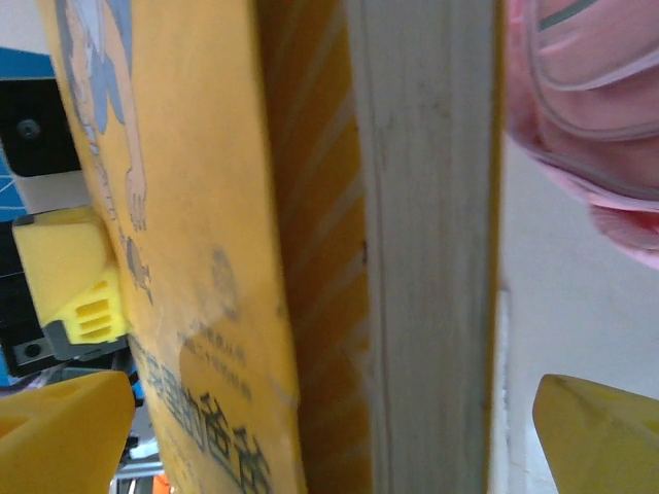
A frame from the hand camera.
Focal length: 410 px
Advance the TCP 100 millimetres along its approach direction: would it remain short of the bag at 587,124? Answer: Yes
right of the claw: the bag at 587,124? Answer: Yes
